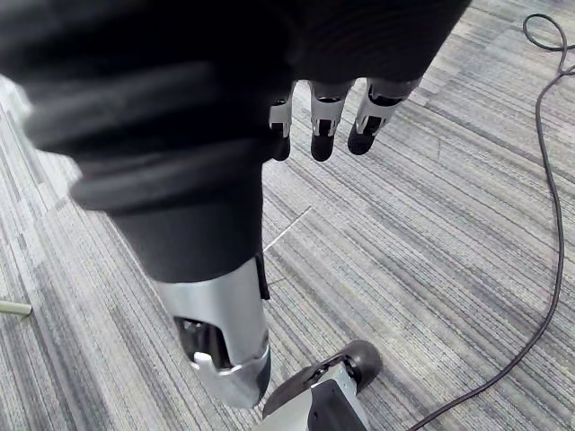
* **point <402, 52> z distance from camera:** 0.073 metres
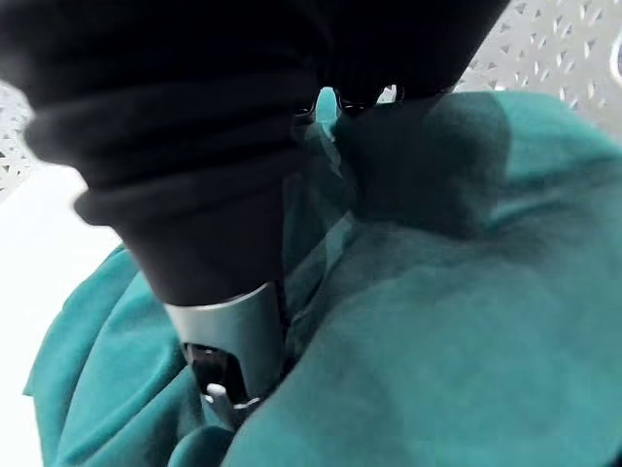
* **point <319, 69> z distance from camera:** 0.061 metres
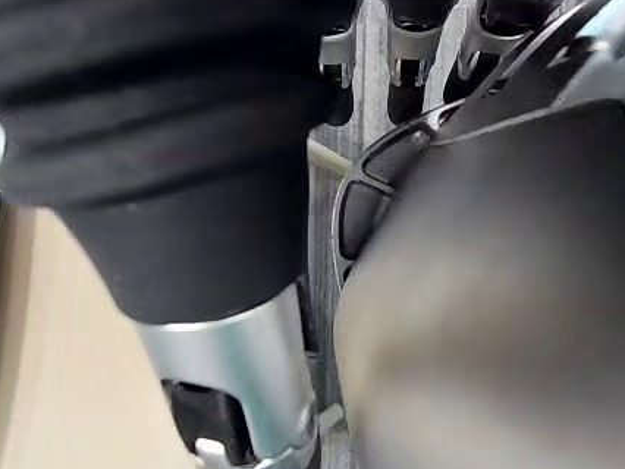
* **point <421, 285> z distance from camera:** 0.131 metres
